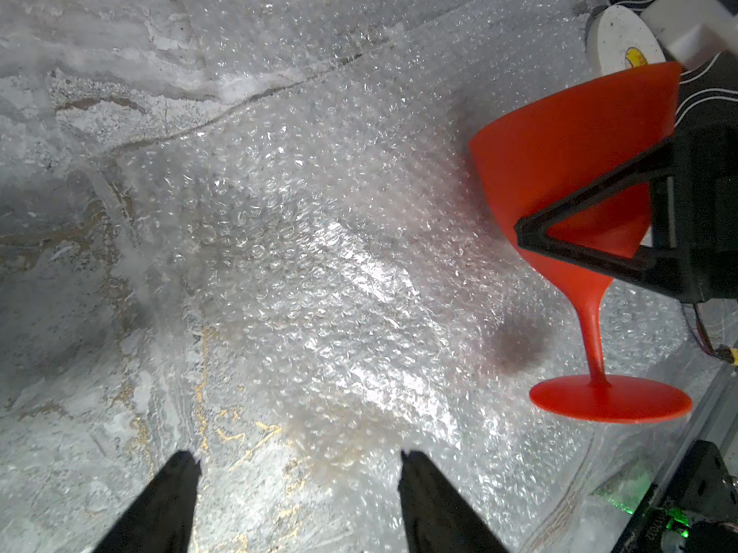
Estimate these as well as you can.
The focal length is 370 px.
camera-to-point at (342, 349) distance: 21.2 centimeters
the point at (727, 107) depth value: 45.0 centimeters
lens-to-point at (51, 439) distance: 13.4 centimeters
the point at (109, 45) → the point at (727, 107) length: 57.3 centimeters
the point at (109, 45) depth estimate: 16.1 centimeters
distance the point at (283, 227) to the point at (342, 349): 7.4 centimeters
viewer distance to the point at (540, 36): 34.5 centimeters
